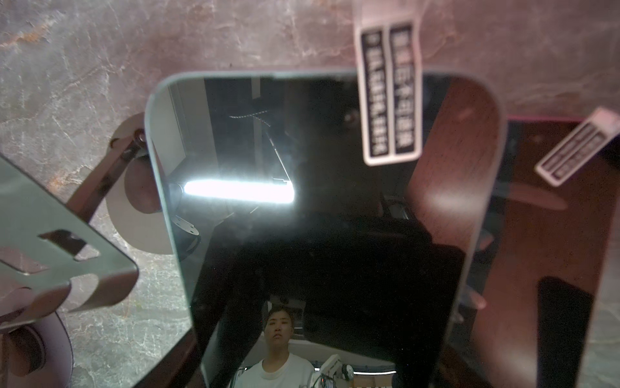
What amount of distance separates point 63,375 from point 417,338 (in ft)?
0.83

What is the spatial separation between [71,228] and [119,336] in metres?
0.12

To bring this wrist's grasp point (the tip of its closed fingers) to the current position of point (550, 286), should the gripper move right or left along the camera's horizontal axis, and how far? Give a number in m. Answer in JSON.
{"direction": "right", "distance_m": 0.099}

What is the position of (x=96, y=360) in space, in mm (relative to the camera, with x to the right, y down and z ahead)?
(-149, 115, 155)

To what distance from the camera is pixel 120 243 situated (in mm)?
145

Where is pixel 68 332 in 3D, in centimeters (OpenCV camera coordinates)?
(-17.5, 9.9, 16.0)

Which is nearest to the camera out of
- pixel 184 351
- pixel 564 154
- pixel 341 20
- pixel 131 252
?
pixel 184 351

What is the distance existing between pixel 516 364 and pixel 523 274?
3.7cm

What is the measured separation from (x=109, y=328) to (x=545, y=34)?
28.8 cm

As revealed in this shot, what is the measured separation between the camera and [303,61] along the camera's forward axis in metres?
0.11

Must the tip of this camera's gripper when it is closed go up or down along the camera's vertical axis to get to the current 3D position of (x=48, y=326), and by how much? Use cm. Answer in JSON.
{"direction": "down", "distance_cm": 4.6}

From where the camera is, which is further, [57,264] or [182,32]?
[182,32]

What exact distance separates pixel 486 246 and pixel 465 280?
0.02 meters

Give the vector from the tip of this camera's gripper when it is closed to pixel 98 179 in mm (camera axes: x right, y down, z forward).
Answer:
(-93, -54, 4)

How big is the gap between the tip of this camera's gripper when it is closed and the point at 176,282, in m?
0.09

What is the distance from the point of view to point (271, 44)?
117 millimetres

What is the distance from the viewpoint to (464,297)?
94 mm

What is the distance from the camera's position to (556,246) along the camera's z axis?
0.09 m

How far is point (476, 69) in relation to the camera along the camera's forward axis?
97 mm

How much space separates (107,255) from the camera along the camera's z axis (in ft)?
0.27

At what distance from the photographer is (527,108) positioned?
0.307 feet

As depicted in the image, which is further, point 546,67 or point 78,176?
point 78,176

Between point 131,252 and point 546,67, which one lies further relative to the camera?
point 131,252

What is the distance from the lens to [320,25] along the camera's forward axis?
11.1 cm

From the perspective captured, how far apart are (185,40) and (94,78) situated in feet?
0.24

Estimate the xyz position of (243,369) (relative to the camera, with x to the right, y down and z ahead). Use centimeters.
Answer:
(-2.2, 6.0, 7.7)

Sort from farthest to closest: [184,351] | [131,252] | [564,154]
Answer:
[131,252] > [564,154] > [184,351]
